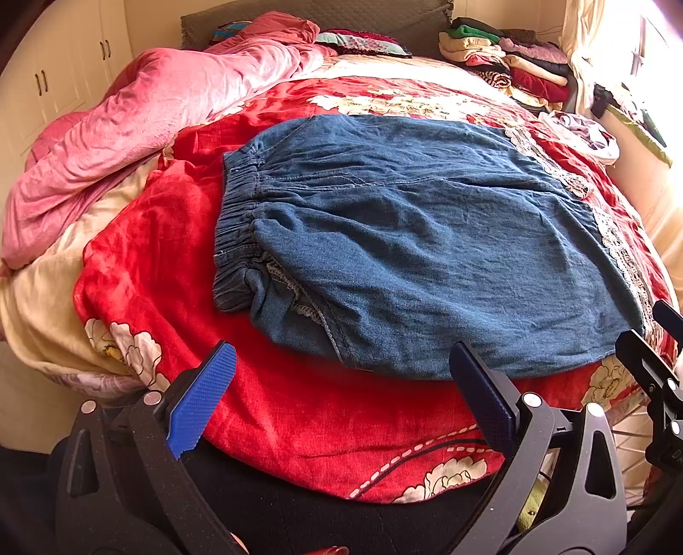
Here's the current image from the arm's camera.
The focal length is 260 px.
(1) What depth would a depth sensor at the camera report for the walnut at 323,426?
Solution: No walnut in view
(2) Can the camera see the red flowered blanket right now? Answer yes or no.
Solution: Yes
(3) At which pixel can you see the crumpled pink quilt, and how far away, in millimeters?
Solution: 141,141, 305 mm
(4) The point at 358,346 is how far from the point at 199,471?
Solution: 131 mm
